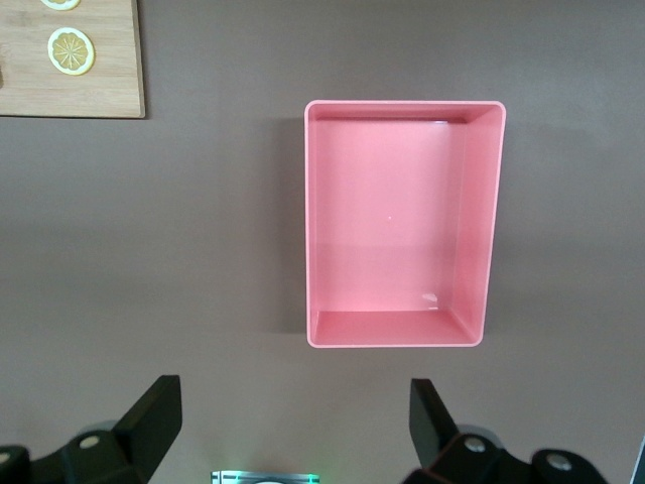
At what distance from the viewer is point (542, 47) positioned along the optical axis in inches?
21.11

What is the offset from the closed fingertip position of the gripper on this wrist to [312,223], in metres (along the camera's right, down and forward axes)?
(-0.006, -0.088, 0.384)

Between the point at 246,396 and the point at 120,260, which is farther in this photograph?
the point at 246,396

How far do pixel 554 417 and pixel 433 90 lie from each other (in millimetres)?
589

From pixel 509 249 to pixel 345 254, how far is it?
0.837ft

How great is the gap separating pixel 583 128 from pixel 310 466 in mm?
707

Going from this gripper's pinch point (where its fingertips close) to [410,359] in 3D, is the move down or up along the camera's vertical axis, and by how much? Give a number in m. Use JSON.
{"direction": "down", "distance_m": 0.132}

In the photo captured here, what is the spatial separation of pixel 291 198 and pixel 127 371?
1.323ft

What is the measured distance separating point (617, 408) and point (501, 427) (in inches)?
7.89

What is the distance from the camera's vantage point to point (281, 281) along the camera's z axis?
613 mm

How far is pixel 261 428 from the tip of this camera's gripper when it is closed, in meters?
0.583

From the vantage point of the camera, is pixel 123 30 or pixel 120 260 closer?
pixel 123 30

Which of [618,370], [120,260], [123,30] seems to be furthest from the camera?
[618,370]

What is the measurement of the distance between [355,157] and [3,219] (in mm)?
540

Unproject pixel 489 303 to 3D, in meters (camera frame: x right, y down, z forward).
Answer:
(0.263, 0.095, 0.622)

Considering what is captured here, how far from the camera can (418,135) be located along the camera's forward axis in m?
0.564

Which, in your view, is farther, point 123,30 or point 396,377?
point 396,377

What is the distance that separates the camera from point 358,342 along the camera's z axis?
535mm

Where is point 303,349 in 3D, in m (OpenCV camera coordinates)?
(-0.035, 0.174, 0.640)

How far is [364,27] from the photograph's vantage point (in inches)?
20.83

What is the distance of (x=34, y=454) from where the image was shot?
0.683 metres

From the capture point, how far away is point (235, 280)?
612 mm

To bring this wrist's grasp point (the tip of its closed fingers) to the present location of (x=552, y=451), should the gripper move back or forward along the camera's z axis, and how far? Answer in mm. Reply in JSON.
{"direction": "back", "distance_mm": 63}

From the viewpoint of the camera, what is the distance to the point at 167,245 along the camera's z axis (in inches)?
23.55

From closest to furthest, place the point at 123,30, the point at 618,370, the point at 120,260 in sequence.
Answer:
the point at 123,30, the point at 120,260, the point at 618,370

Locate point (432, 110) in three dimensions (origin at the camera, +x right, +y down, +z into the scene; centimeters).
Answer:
(14.3, -17.6, 51.5)

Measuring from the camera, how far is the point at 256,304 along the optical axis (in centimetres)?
62.2
